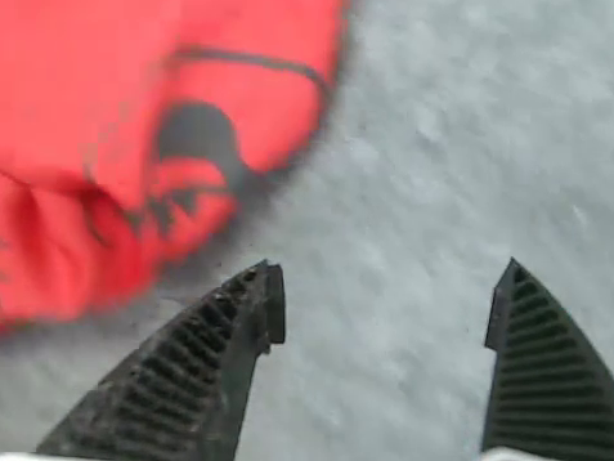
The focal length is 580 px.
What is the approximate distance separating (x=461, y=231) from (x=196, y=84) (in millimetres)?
126

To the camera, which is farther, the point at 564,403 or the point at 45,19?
the point at 45,19

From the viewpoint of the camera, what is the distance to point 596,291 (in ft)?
0.82

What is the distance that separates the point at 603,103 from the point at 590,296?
8.0 cm

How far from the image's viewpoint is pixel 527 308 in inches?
4.48

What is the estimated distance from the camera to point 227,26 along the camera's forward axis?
0.23 meters

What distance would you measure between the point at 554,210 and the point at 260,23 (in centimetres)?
14.2

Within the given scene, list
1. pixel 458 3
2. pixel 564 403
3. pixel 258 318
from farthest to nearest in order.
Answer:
pixel 458 3, pixel 258 318, pixel 564 403

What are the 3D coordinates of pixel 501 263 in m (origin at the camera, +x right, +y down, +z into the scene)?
(0.082, 0.014, 0.249)

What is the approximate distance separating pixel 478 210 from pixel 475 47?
66 mm

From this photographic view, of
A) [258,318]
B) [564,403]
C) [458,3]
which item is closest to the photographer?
[564,403]

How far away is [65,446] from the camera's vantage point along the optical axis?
0.275 feet

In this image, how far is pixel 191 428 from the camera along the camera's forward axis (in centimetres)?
8.7

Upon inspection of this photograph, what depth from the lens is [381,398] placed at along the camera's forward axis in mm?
269

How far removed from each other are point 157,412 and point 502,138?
0.625 feet

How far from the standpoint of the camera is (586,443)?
0.283 feet

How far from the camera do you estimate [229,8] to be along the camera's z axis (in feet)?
0.76

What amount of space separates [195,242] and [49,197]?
0.06 meters

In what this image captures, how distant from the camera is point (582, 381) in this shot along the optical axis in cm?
9.6

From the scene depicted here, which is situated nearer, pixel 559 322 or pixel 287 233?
pixel 559 322

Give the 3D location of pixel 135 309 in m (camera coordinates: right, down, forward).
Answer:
(-0.077, 0.036, 0.264)

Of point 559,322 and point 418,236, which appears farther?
point 418,236

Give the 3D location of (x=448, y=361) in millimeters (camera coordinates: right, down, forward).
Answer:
(63, 58, 262)
